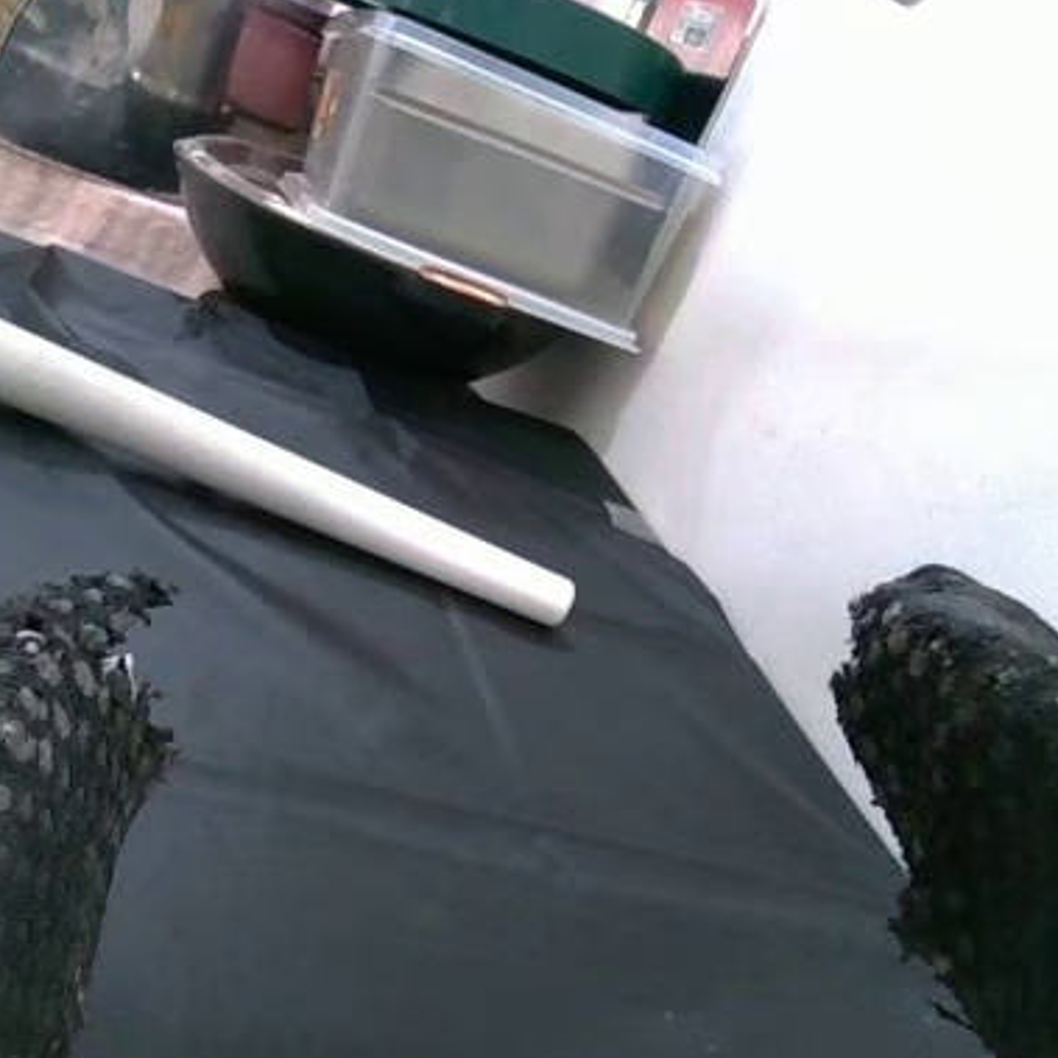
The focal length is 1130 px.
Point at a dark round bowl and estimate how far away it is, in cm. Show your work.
Location: (369, 311)
Edges: (180, 173), (493, 372)
Size in pixels = sqrt((493 - 180)^2 + (372 - 173)^2) = 371 px
True size ≈ 29.3 cm
Distance = focal length * true size / size in pixels = 1130 * 29.3 / 371 = 89.2 cm
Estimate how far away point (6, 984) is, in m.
0.066
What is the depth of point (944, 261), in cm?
59.1
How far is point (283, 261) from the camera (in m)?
0.844
